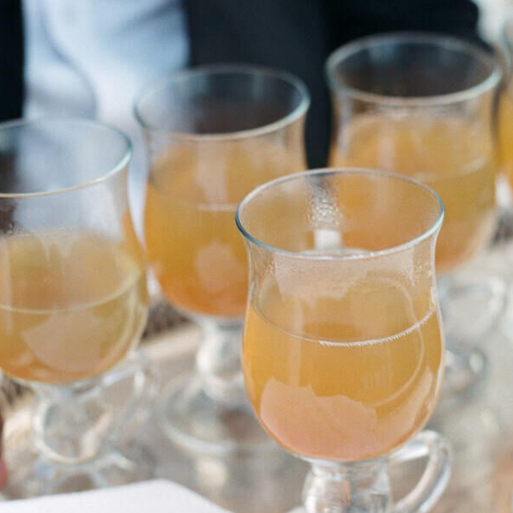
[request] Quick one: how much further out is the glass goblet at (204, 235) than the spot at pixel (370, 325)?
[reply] roughly 3.7 inches
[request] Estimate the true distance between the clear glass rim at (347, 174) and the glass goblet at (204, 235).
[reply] roughly 3.3 inches
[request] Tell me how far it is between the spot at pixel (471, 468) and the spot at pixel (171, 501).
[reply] roughly 4.9 inches
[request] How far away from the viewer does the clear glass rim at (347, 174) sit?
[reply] roughly 23.9 inches
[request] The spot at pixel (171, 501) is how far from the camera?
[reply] roughly 24.4 inches
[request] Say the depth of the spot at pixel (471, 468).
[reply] roughly 26.5 inches
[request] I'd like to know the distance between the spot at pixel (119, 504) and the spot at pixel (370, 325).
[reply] roughly 4.4 inches
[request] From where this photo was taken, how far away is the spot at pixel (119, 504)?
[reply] roughly 24.2 inches
